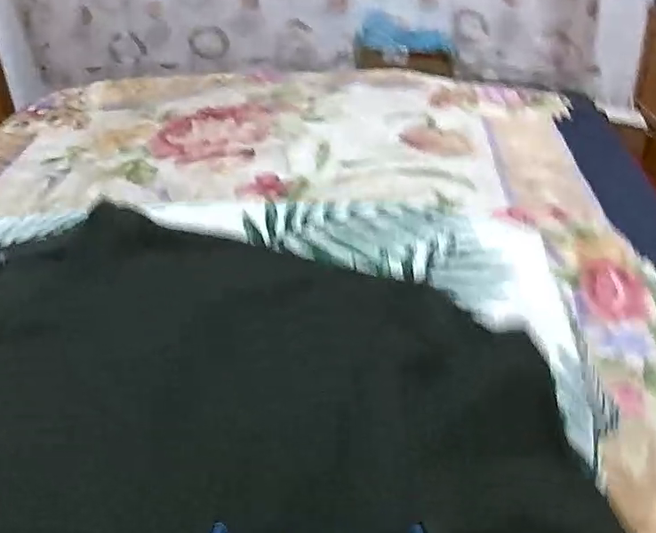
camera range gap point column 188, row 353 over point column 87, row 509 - 51 mm
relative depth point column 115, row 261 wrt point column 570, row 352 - 45 mm
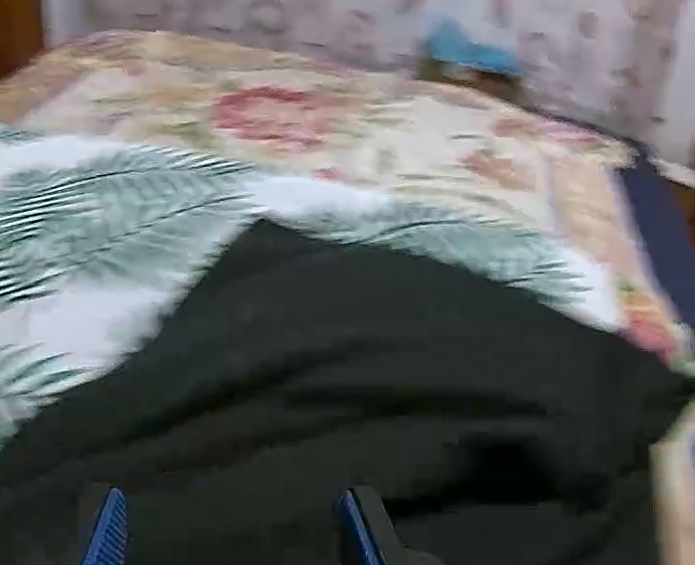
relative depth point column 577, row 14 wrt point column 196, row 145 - 767 mm
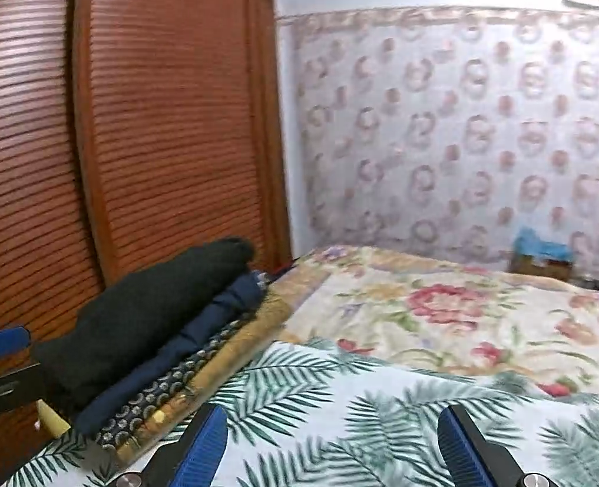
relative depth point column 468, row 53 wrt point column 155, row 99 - 711 mm
